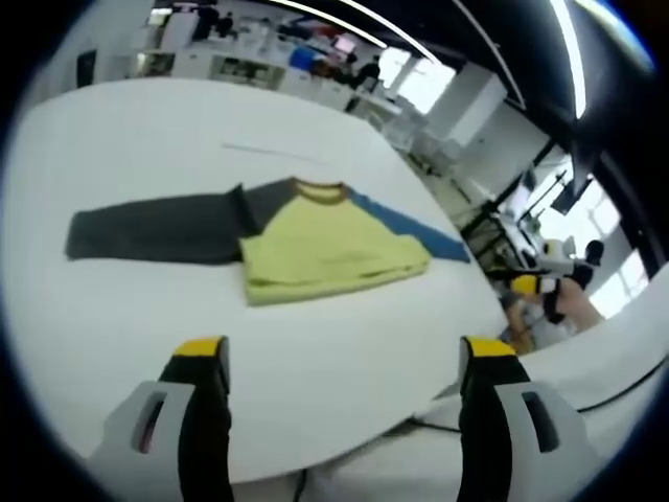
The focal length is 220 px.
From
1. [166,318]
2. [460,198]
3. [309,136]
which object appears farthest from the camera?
[460,198]

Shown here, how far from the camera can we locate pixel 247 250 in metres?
0.268

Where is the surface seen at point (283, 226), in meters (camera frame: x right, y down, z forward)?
(-0.096, -0.030, 0.346)

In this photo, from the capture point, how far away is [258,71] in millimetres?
2957

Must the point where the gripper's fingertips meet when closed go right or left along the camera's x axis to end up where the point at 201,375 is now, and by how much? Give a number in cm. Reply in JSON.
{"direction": "left", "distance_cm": 5.6}

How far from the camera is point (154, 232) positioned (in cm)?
22.0

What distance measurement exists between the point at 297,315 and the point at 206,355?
191 mm

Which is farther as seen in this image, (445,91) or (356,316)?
(445,91)

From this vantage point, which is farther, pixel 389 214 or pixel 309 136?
pixel 309 136

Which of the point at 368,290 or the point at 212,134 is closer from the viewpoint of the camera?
the point at 368,290

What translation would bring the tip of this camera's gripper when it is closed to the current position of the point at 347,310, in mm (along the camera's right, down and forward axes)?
(8, 42, 185)

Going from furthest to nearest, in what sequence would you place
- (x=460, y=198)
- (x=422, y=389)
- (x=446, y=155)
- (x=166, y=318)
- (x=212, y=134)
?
(x=460, y=198) → (x=446, y=155) → (x=212, y=134) → (x=422, y=389) → (x=166, y=318)

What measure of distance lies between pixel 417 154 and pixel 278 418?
3.765 m

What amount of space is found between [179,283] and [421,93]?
5.848m

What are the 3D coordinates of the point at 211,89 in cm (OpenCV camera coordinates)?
(-51.3, -60.6, 58.8)

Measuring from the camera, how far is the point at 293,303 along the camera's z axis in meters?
0.275

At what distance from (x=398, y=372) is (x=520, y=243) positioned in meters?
0.736

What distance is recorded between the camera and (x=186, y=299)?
20.4cm

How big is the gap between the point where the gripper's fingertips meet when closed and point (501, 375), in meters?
0.092

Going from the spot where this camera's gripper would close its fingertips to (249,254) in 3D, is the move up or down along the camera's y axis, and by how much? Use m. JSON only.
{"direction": "up", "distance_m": 0.039}

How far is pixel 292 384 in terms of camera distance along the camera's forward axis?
0.207 metres

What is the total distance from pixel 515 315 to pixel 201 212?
1.253 m

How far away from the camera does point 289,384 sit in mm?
206

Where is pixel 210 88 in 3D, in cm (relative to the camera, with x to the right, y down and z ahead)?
(-52.0, -61.4, 58.7)

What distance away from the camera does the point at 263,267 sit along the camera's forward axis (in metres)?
0.265

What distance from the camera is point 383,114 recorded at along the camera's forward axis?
8.892 feet

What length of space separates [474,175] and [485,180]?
0.297 metres
